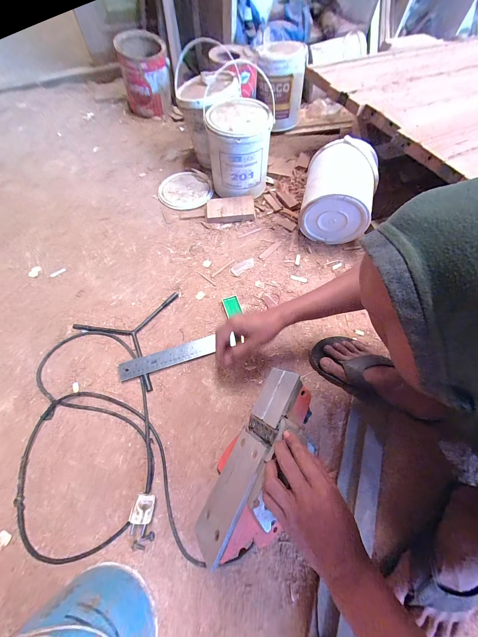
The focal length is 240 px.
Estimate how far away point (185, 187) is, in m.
0.764
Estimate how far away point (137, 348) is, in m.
0.557
